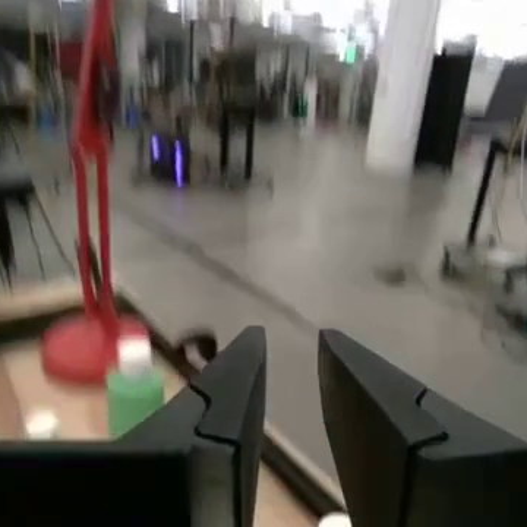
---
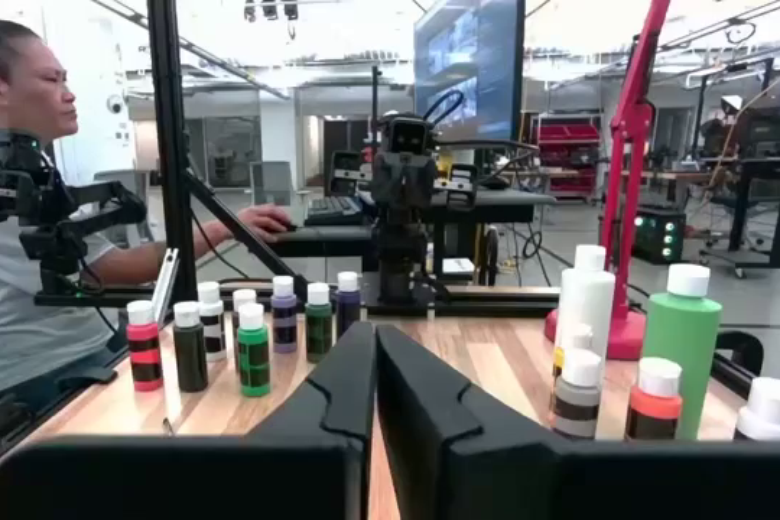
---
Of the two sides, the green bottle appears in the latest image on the right.
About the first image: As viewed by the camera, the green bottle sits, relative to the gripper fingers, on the left.
